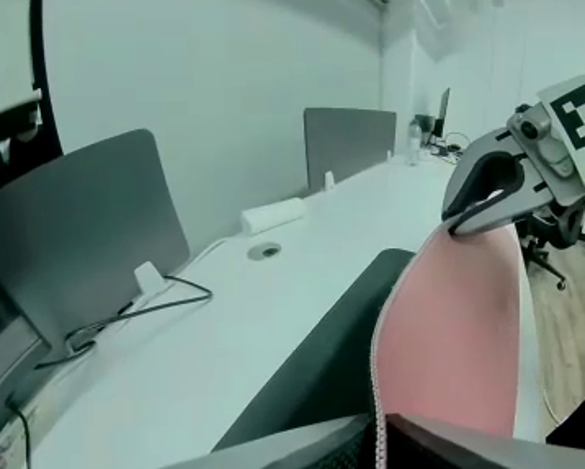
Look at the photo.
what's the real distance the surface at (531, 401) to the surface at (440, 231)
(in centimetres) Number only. 20.7
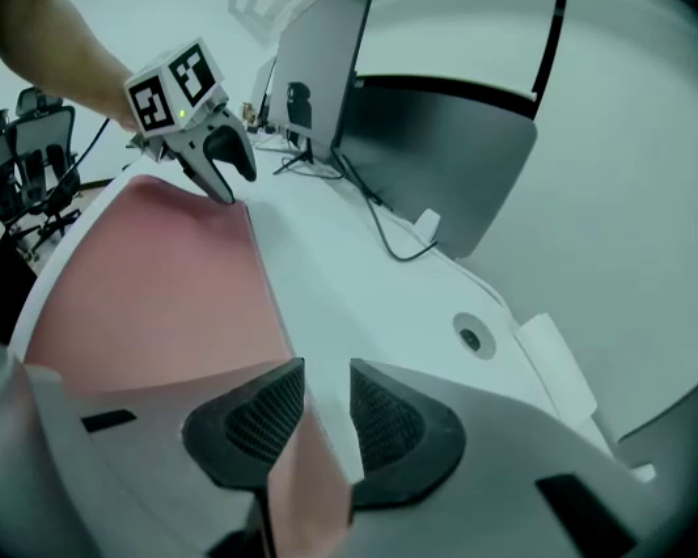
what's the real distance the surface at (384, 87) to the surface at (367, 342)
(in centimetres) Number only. 50.1
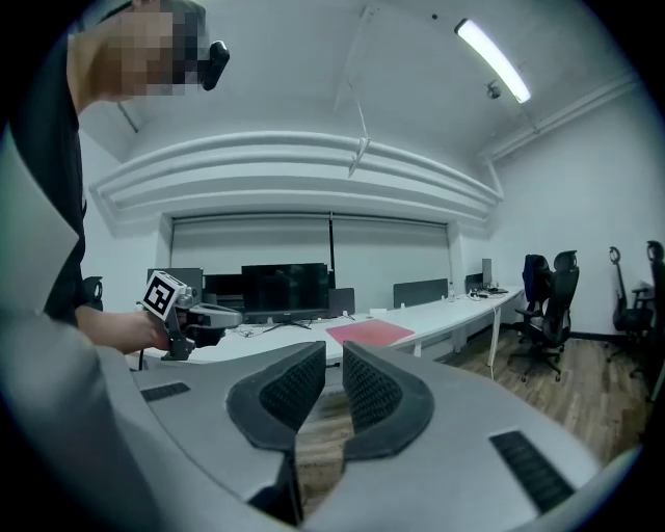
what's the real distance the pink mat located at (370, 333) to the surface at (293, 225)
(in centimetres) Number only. 122.3
